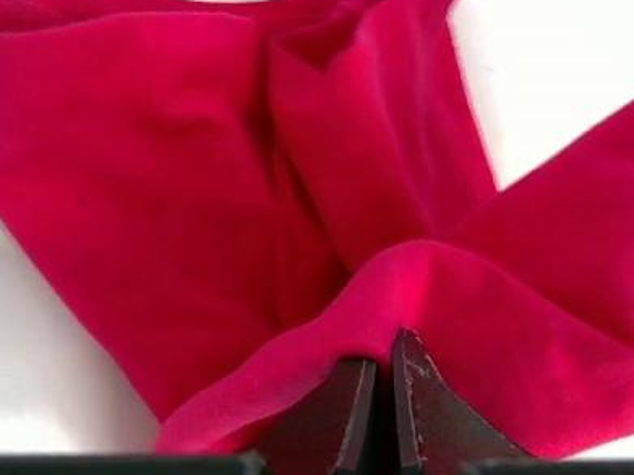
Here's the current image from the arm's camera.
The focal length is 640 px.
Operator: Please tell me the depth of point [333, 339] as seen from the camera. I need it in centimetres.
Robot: Around 12.3 centimetres.
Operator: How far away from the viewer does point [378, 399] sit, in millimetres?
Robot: 108 millimetres.
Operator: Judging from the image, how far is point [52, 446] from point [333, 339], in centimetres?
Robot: Approximately 12.3 centimetres.
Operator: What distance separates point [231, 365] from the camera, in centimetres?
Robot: Close to 20.7 centimetres.
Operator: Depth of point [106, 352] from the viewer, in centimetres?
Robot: I'd say 21.2 centimetres.
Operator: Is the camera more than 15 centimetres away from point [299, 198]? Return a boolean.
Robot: true
